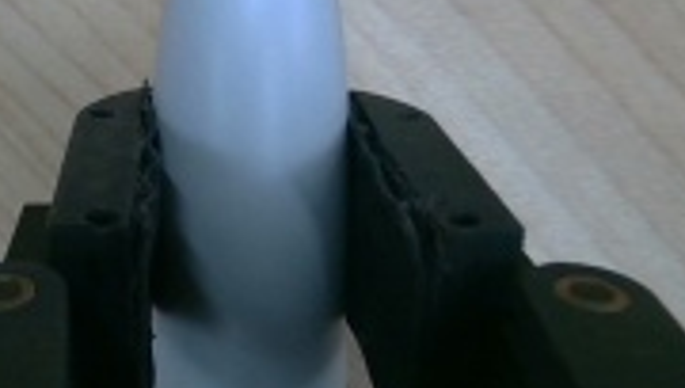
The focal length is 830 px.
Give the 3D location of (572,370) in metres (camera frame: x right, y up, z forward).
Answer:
(0.017, -0.013, 0.068)

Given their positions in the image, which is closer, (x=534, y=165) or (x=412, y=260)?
(x=412, y=260)

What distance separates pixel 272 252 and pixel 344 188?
0.039ft

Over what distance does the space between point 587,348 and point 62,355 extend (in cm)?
4.1

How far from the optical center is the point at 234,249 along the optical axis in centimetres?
9.3

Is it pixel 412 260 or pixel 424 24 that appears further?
pixel 424 24

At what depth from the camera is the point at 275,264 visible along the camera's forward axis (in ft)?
0.308

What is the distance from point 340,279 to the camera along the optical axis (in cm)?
10.1

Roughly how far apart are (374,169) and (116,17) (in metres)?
0.053

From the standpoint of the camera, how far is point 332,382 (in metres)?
0.103

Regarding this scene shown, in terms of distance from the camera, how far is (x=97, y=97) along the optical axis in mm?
121

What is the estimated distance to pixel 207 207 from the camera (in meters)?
0.092

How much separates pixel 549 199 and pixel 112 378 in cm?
8.1

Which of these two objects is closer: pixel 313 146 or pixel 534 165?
pixel 313 146

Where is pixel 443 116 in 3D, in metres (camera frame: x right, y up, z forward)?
(0.015, 0.012, 0.131)

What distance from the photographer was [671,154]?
13.8 cm

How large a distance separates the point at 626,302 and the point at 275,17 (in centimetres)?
4.3

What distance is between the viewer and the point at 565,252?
138 millimetres

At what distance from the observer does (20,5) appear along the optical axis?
11.7 centimetres

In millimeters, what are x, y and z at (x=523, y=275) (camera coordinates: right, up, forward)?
(16, -7, 80)
